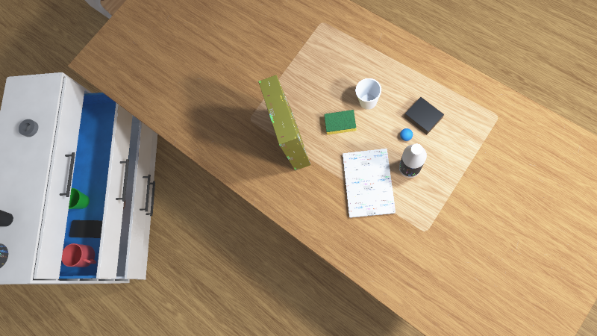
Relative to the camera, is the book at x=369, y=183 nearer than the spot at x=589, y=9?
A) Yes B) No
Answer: A
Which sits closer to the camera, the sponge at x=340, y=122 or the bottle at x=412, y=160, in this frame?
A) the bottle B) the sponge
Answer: A
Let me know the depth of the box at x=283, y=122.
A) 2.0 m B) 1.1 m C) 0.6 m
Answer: B
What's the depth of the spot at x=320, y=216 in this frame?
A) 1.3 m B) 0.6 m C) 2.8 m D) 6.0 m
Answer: A
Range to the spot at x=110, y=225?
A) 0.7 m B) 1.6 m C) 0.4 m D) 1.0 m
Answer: B
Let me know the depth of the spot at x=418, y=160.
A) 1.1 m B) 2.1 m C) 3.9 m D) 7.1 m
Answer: A
